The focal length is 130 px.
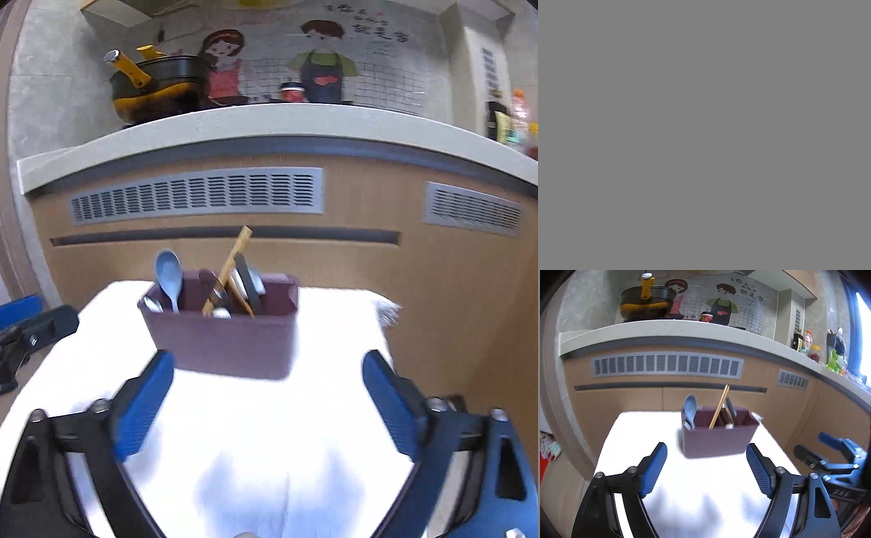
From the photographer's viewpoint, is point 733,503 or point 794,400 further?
point 794,400

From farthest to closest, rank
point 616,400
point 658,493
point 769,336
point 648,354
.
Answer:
point 769,336 > point 616,400 > point 648,354 > point 658,493

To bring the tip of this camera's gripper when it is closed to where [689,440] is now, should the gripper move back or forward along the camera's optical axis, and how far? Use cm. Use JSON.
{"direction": "forward", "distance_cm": 14.0}

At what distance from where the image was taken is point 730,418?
0.320 metres

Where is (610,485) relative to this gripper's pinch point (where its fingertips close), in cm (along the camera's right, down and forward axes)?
(-6.1, 1.4, -7.7)

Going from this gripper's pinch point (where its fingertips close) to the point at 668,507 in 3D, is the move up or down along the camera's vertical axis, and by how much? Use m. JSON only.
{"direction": "down", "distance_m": 0.158}

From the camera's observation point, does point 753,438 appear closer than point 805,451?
No

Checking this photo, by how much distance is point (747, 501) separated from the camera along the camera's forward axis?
0.213 meters

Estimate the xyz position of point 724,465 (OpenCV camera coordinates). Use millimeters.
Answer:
(47, 144, 299)

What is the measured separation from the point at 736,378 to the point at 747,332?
182mm

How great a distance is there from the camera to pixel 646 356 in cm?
36.4

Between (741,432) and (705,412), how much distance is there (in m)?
0.105

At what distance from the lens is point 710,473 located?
276 millimetres

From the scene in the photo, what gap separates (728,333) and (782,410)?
1.650 ft

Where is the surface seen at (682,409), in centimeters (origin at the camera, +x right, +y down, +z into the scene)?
(-5.7, 0.1, 30.4)

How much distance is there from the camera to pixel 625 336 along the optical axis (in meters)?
0.292

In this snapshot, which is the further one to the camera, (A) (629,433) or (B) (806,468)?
(B) (806,468)

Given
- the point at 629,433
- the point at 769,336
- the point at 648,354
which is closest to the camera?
the point at 629,433

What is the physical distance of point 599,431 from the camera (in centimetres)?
46.1

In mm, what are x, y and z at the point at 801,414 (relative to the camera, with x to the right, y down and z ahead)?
(649, 35, 685)

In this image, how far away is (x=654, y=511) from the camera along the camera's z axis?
170 millimetres

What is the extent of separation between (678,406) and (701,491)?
33.1 cm

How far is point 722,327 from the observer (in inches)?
13.52

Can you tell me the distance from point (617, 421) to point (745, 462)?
0.435 metres

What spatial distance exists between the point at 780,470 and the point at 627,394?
50.2cm

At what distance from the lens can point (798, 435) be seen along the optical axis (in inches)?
28.19

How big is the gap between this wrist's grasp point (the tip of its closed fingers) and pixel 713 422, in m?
0.192
